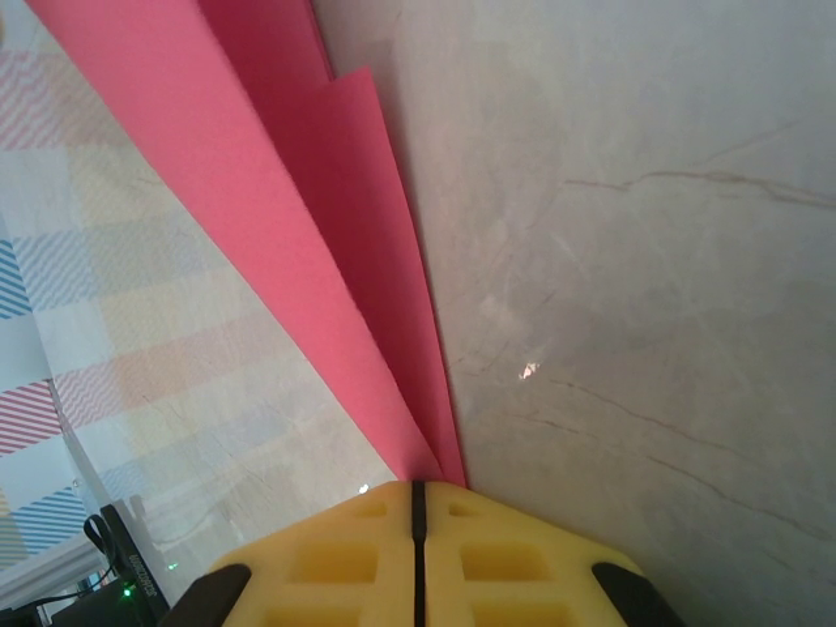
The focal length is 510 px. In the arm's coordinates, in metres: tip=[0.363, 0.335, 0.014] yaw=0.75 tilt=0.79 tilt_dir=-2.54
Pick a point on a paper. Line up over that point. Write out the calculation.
Paper: at (222, 94)
Spot straight below the gripper: (433, 499)
Gap right in the picture: about -0.035 m
Gap up in the picture: about 0.071 m
Picture right, in the arm's axes = (cos(yaw), sin(yaw)) = (cos(0.75), sin(0.75)) = (0.732, 0.682)
Picture up, in the arm's axes = (-sin(yaw), cos(yaw)) = (-0.682, 0.732)
Move = gap right * picture right + gap up * picture up = -0.035 * (0.732, 0.682) + 0.071 * (-0.682, 0.732) = (-0.074, 0.028) m
Target = tip + move = (0.363, 0.335) + (-0.074, 0.028) = (0.289, 0.363) m
Length of the move = sqrt((-0.074)^2 + 0.028^2) = 0.079 m
Lined up to begin with (within 0.02 m)? 0.079 >= 0.02, so no
